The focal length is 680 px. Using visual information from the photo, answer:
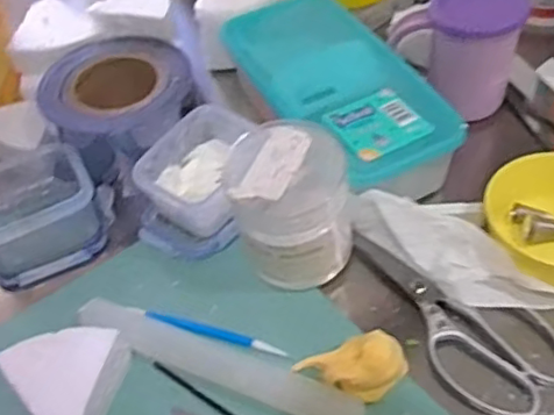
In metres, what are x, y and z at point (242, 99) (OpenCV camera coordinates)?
(-0.036, -0.115, 0.723)

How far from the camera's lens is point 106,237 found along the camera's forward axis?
1.930ft

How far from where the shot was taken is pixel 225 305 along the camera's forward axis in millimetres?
532

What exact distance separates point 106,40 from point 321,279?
1.025 ft

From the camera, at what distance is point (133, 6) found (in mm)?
650

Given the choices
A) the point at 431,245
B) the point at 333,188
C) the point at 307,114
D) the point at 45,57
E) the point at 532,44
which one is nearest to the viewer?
the point at 333,188

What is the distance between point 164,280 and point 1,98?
0.26 meters

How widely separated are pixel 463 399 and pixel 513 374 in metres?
0.04

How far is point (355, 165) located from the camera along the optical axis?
528mm

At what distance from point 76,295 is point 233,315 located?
13.0cm

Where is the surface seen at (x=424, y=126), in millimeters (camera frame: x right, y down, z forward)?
(121, -67, 554)

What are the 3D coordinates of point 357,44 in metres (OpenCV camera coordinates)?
(0.076, -0.153, 0.638)

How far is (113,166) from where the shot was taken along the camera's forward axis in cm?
62.2

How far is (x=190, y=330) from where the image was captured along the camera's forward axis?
518 mm

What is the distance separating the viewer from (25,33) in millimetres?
652

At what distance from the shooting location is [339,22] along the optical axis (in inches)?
26.04

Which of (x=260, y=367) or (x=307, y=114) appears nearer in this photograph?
(x=260, y=367)

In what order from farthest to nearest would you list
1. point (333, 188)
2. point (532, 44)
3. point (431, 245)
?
point (532, 44) → point (431, 245) → point (333, 188)

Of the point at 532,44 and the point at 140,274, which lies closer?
the point at 140,274

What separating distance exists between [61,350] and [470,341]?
0.947 feet

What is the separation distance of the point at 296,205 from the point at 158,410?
0.572ft

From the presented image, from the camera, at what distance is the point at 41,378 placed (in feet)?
1.50

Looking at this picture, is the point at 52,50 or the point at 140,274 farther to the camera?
the point at 52,50
